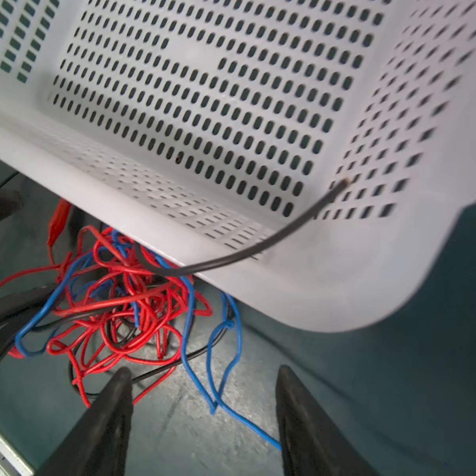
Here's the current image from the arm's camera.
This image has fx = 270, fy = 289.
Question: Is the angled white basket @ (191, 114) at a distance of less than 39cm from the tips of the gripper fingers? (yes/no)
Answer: Yes.

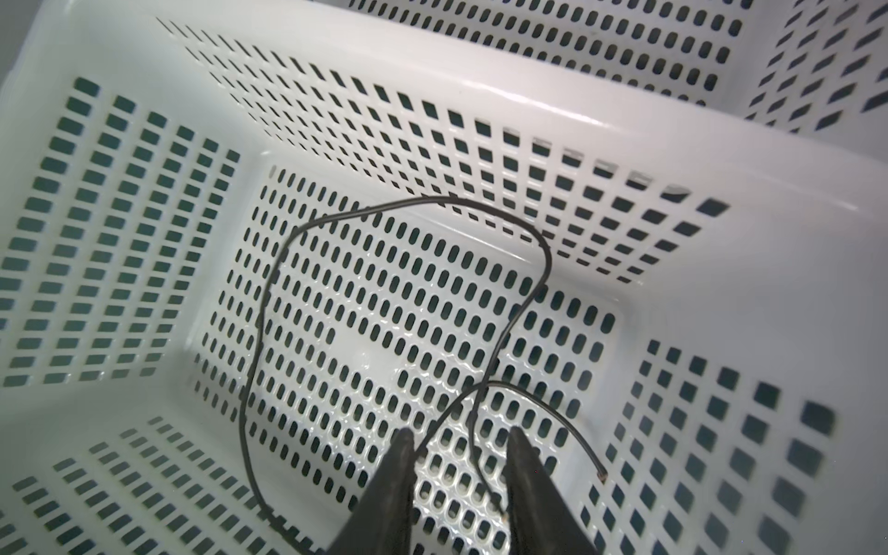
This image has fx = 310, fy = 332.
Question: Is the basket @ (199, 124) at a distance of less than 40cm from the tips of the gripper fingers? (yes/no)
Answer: Yes.

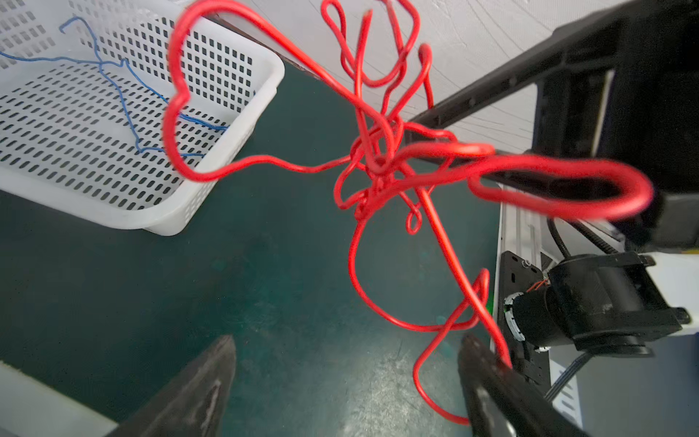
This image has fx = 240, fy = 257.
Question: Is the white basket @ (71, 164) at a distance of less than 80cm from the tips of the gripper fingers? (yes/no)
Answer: Yes.

